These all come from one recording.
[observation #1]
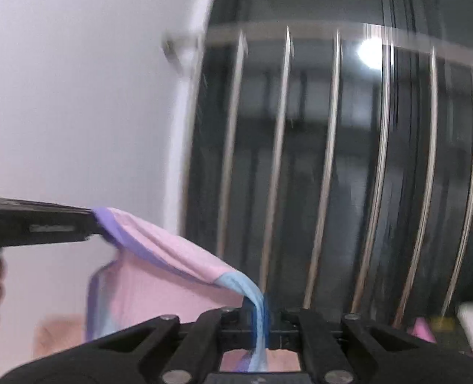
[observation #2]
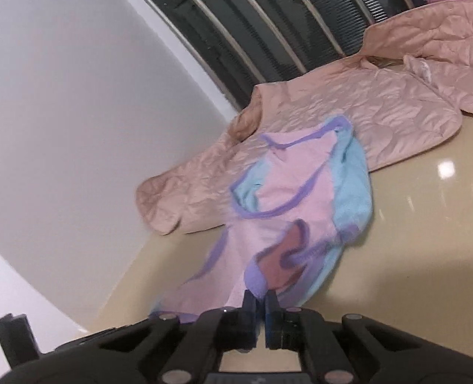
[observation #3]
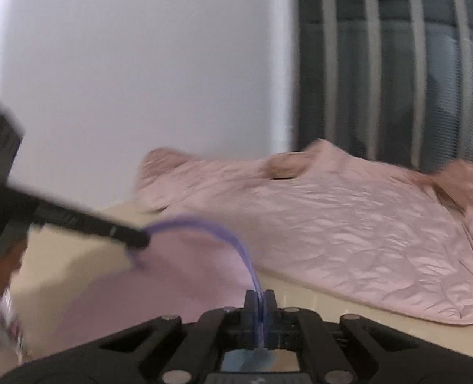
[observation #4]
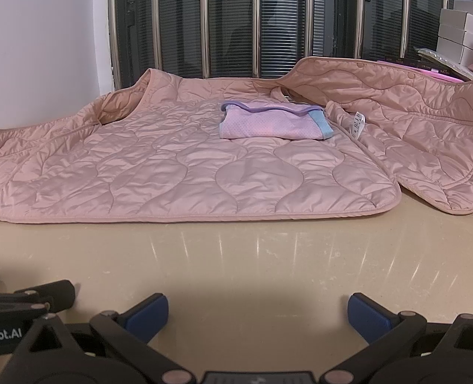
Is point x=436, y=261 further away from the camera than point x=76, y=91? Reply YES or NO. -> NO
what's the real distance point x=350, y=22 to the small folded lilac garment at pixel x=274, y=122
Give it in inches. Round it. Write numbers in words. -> twenty inches
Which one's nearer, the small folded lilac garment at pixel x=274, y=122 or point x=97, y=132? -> the small folded lilac garment at pixel x=274, y=122
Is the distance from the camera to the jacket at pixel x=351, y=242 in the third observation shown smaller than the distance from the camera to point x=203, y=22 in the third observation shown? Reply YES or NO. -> YES
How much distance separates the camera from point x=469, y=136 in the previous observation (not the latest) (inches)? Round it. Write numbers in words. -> twenty-one inches
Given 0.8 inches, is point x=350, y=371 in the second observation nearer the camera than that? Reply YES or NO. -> NO
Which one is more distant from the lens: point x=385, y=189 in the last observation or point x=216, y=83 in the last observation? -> point x=216, y=83 in the last observation
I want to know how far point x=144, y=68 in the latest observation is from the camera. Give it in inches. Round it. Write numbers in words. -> thirty-one inches
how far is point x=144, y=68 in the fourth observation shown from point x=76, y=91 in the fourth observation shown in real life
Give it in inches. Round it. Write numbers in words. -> nine inches
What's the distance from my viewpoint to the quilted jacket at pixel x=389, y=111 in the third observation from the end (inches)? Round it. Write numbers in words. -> fifteen inches
